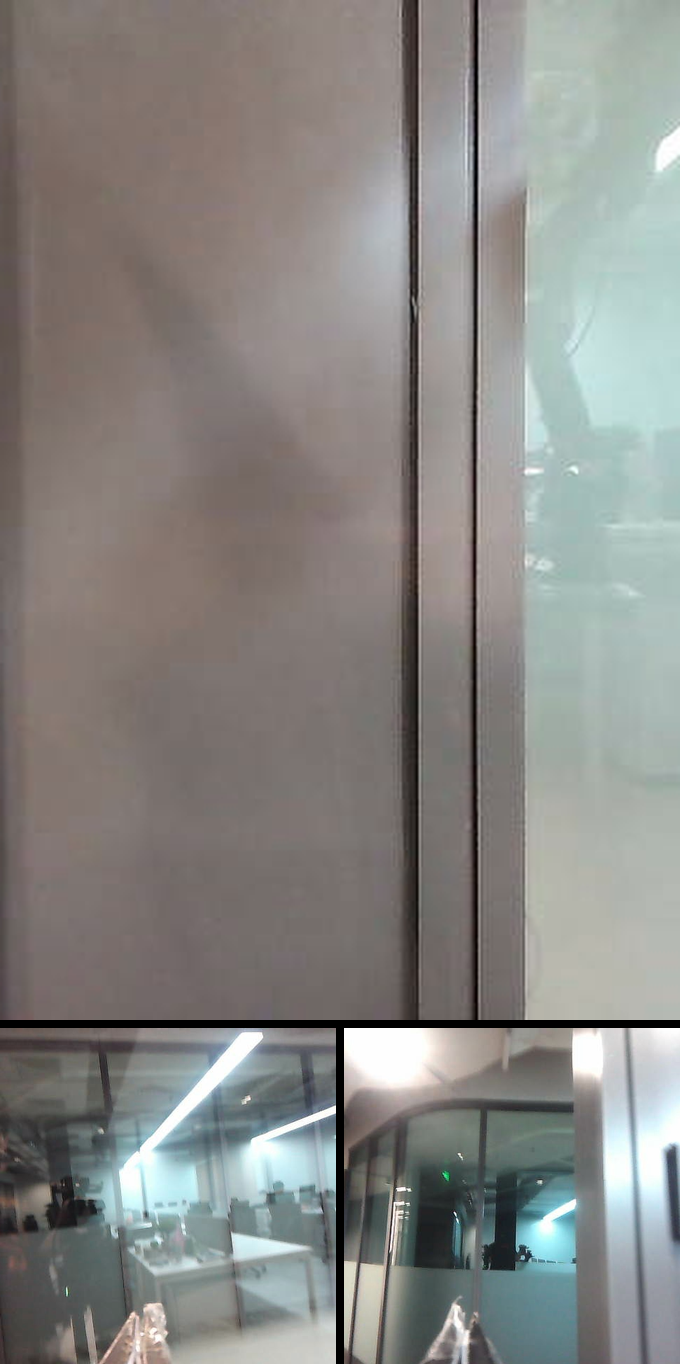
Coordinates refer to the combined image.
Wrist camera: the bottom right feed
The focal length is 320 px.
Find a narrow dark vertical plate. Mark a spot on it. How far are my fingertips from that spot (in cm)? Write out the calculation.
Where the fingertips would meet: pixel (464, 1327), depth ~ 9.5 cm
Narrow dark vertical plate: pixel (673, 1194), depth ~ 27.6 cm
Ahead = object depth - fingertip depth = 27.6 - 9.5 = 18.1 cm
Right of the fingertips ~ 16.1 cm
Down from the fingertips ~ -4.2 cm
Straight-line distance = sqrt(ahead**2 + right**2 + down**2) = sqrt(18.1**2 + 16.1**2 + (-4.2)**2) = 24.6 cm
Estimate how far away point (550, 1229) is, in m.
2.549
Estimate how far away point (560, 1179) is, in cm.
257.6
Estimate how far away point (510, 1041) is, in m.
2.033
